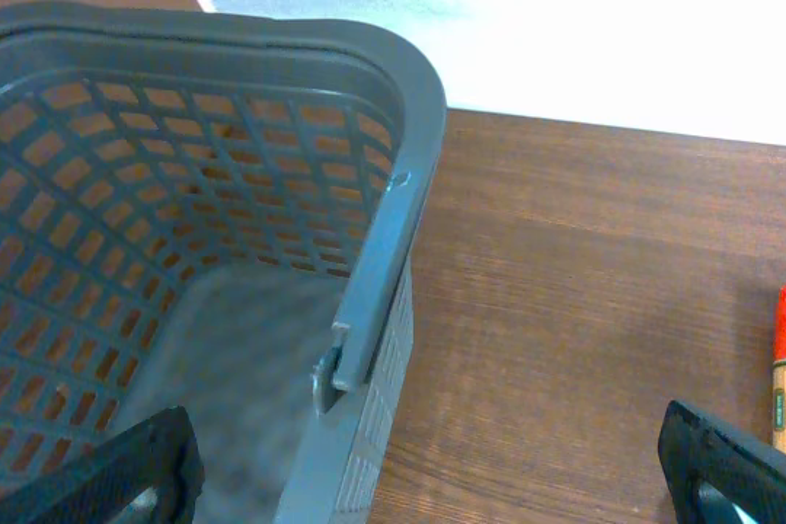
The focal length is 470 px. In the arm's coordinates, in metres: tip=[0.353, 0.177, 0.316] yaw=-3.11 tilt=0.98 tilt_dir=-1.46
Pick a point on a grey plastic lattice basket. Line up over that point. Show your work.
Grey plastic lattice basket: at (201, 147)
Spot straight below the gripper: (474, 507)
Offset right in the image: about -0.183 m
Offset up in the image: about 0.222 m
Image right, in the arm's axes = (cos(yaw), sin(yaw)) = (cos(-3.11), sin(-3.11)) = (-1.000, -0.032)
Image up, in the arm's axes = (-sin(yaw), cos(yaw)) = (0.032, -1.000)
Move = offset right * image right + offset up * image up = -0.183 * (-1.000, -0.032) + 0.222 * (0.032, -1.000) = (0.190, -0.216) m
Goal = tip + move = (0.353, 0.177) + (0.190, -0.216) = (0.543, -0.039) m
Distance to move = sqrt(0.190^2 + (-0.216)^2) = 0.288 m
Lined up already (within 0.02 m)? 0.288 >= 0.02, so no
